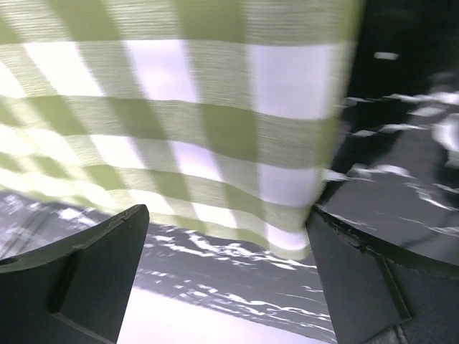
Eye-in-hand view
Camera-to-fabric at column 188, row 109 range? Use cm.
11.3 cm.
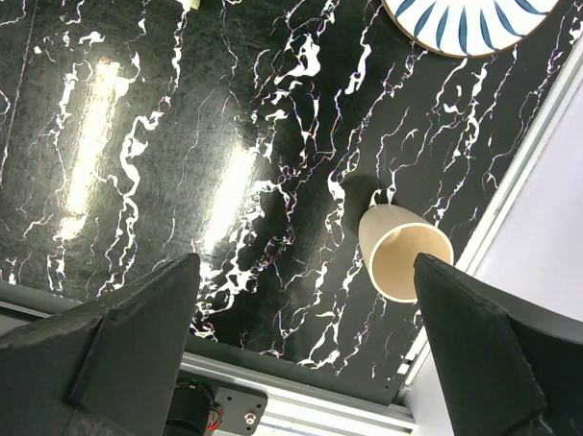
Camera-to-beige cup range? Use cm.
40.2 cm.
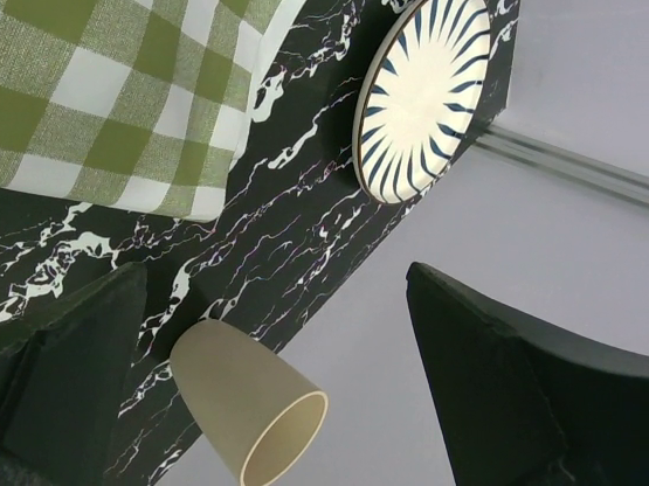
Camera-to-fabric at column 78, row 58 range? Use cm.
17.2 cm.
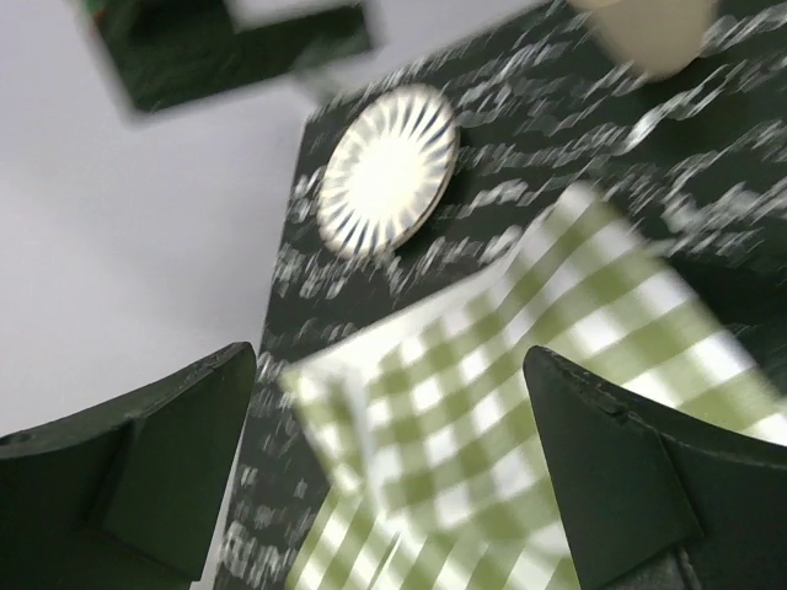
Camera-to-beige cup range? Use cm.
32.8 cm.
